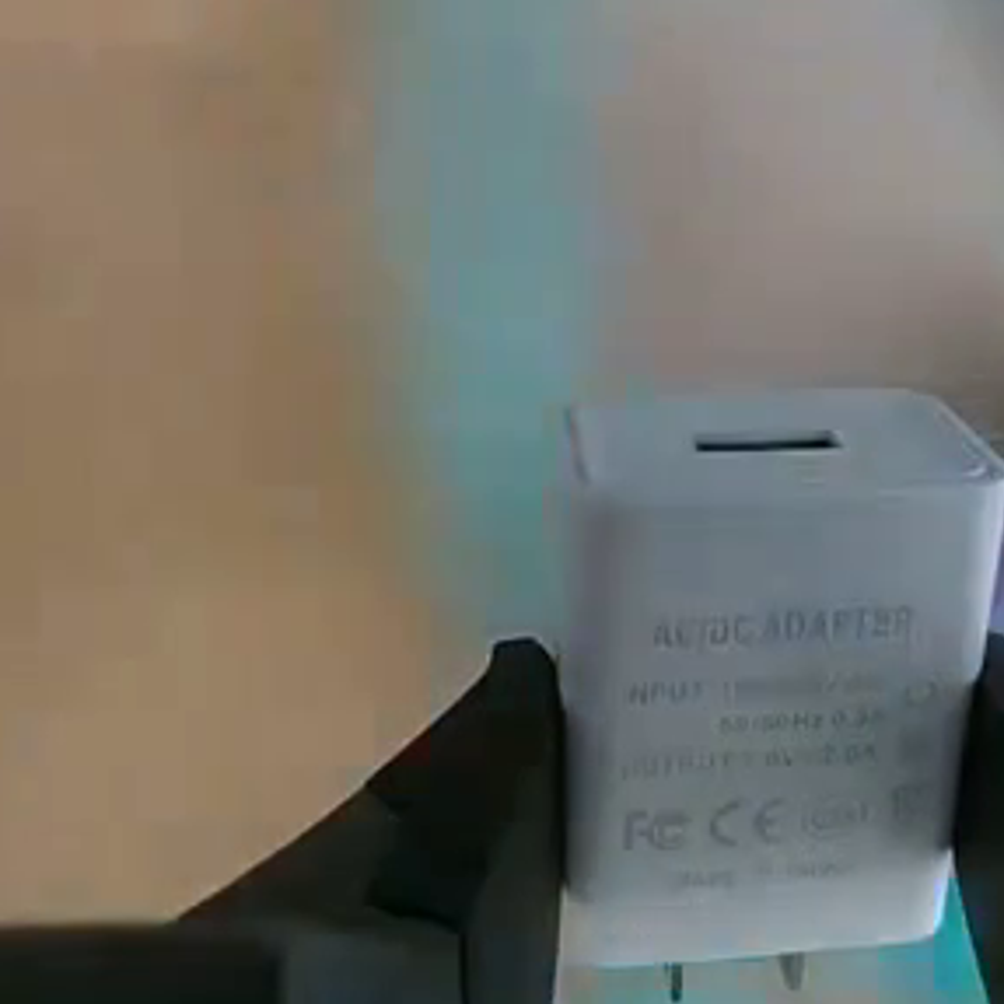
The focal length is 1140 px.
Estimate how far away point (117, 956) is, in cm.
3.4
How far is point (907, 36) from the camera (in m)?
0.215
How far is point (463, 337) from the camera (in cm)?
17.1
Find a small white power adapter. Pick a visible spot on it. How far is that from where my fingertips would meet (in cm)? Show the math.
Where the fingertips would meet: at (764, 697), depth ≈ 10.9 cm
Small white power adapter: at (781, 659), depth ≈ 8.4 cm
Forward = object depth - fingertip depth = 8.4 - 10.9 = -2.5 cm
Right of the fingertips ≈ -0.1 cm
Down from the fingertips ≈ -0.7 cm
Total distance = √(forward² + right² + down²) = √((-2.5)² + (-0.1)² + (-0.7)²) = 2.6 cm
